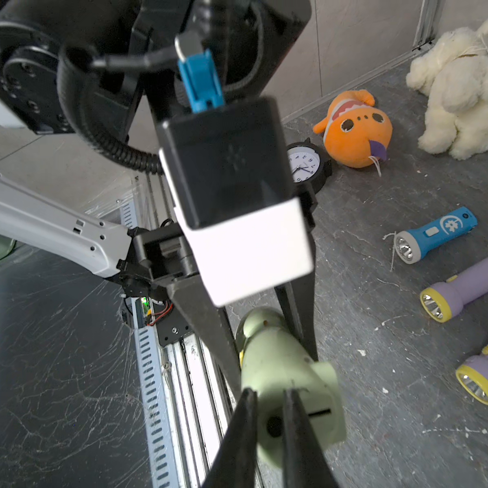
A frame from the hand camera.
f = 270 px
Estimate the camera's range to the blue flashlight. A rough figure will do.
401 millimeters.
In image terms, is the blue flashlight left of the end effector?
No.
